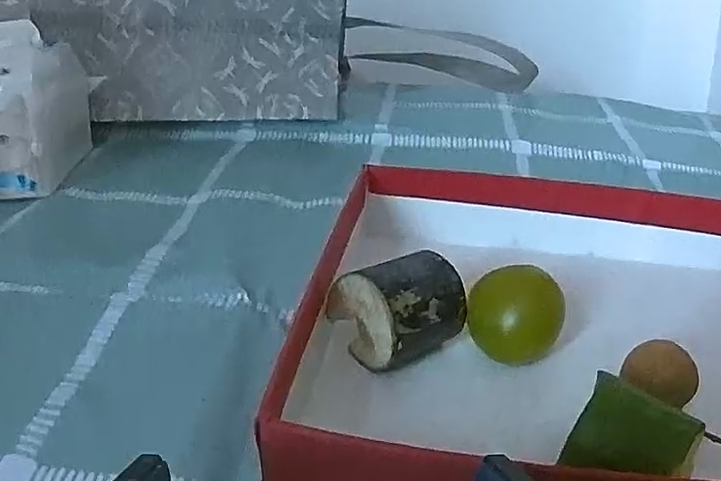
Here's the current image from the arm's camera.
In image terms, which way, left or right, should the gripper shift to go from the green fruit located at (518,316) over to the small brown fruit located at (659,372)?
right
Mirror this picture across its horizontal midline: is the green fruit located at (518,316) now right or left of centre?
right
